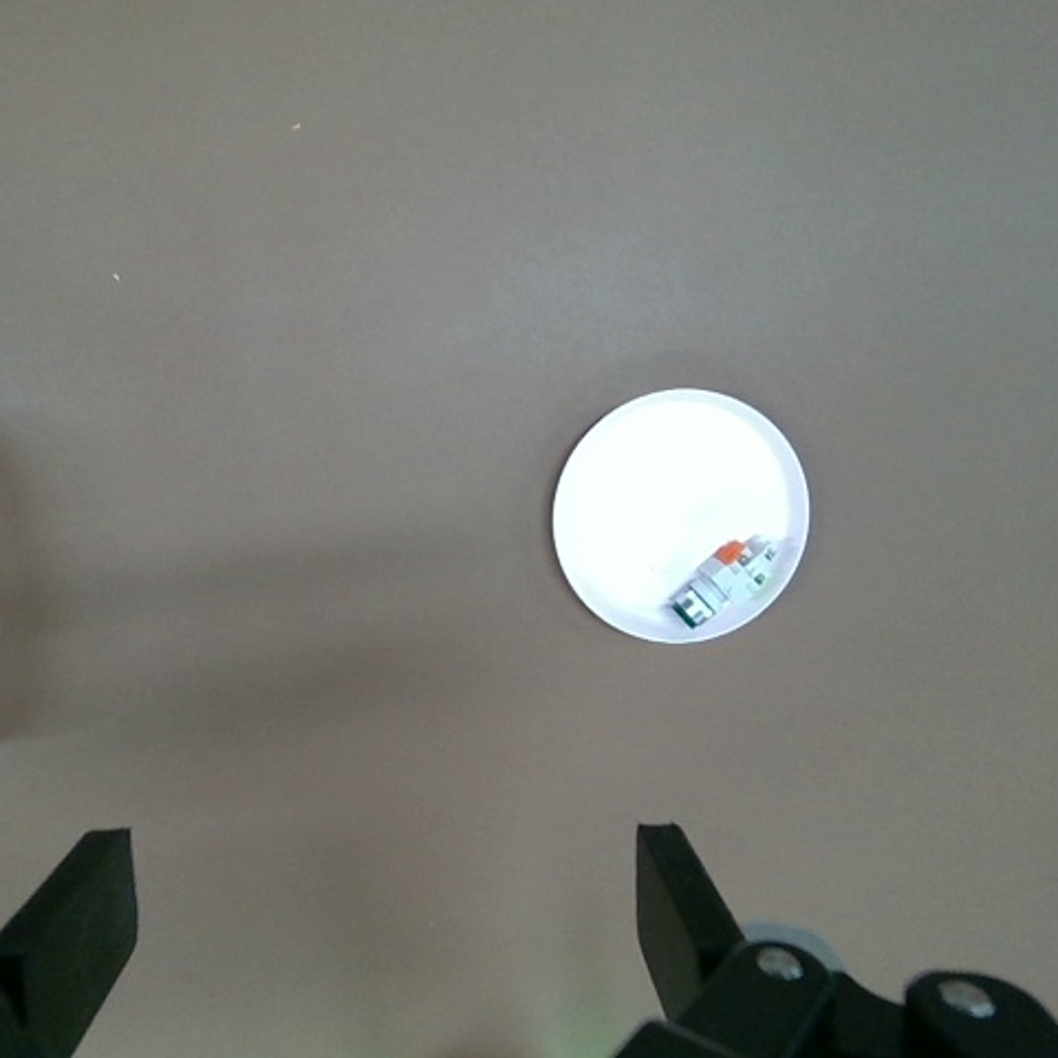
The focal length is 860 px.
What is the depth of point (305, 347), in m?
0.62
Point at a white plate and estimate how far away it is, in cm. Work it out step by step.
Location: (684, 472)
Edge pixels: (554, 516), (807, 516)
Size in the image = 807 - 554 = 253 px
Actual size ~ 18.5 cm
Depth = focal length * actual size / size in the image = 860 * 18.5 / 253 = 62.9 cm
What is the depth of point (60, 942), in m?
0.12
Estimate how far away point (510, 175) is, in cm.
60.0
